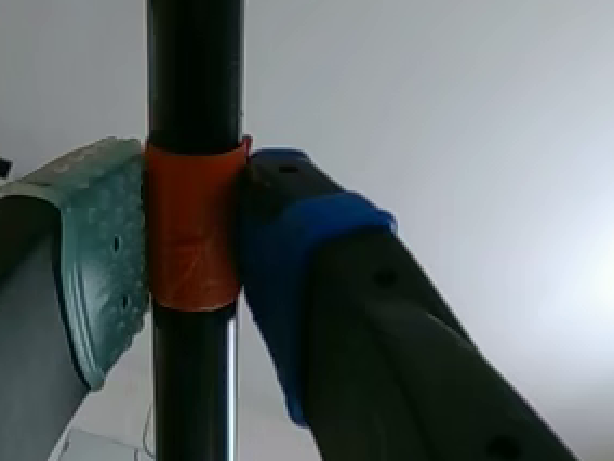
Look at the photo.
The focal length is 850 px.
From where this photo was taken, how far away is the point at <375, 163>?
1.515m
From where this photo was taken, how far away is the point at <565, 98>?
1.305m
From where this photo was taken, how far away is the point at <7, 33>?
1.371m
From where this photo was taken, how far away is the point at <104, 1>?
1.274m
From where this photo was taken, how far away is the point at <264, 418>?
2.490m
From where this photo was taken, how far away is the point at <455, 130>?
1.409m
